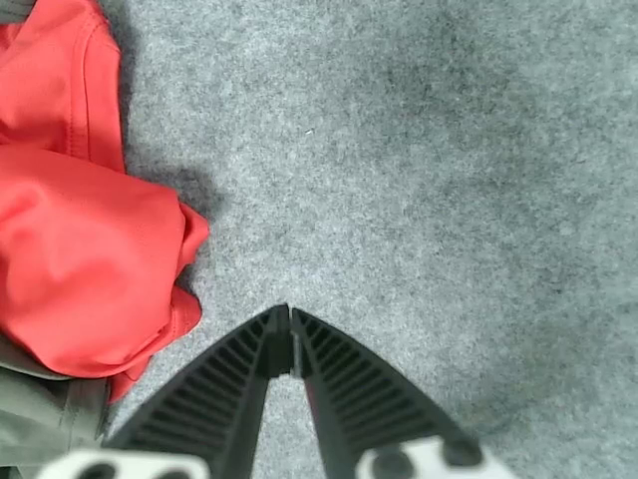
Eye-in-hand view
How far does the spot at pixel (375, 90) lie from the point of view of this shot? 20.0 centimeters
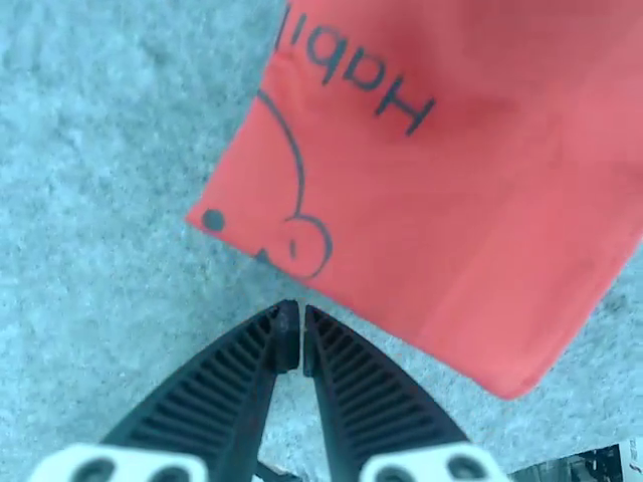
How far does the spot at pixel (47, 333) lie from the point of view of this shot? 25.0 centimeters
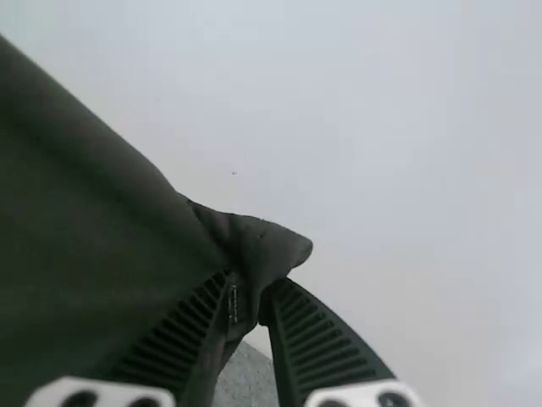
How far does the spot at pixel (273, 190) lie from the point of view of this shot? 32.9 centimeters
